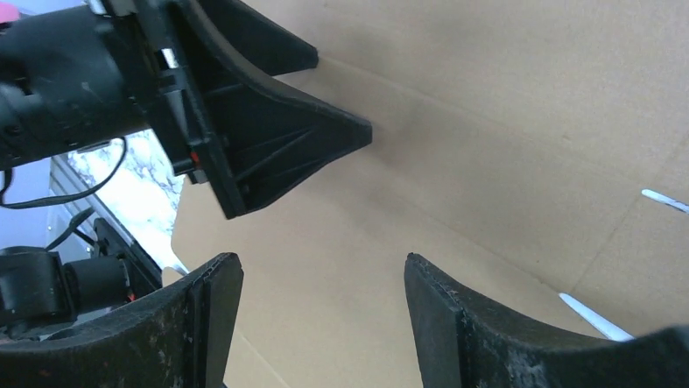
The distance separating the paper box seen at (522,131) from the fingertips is 121 millimeters.
